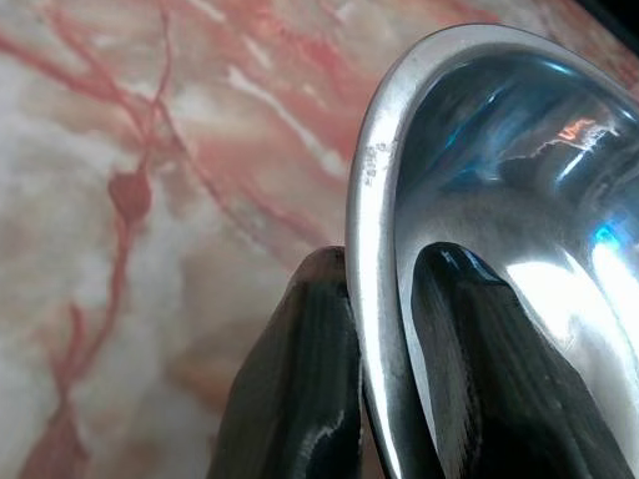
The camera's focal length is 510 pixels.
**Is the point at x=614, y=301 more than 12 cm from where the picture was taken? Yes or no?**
Yes.

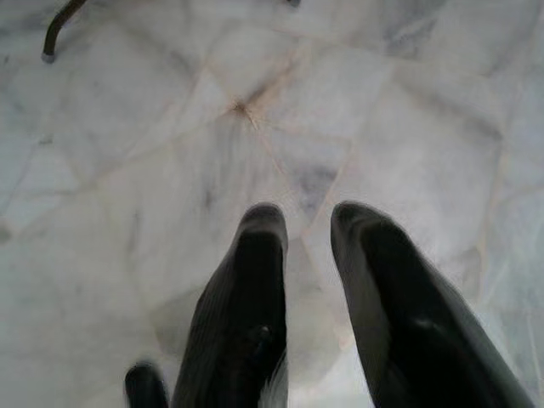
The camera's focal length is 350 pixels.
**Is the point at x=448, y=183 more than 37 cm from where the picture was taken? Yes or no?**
Yes.

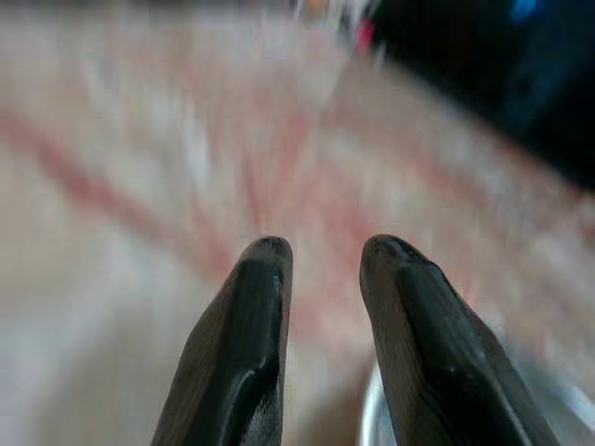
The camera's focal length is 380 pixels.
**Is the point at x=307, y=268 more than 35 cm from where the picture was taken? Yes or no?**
No.

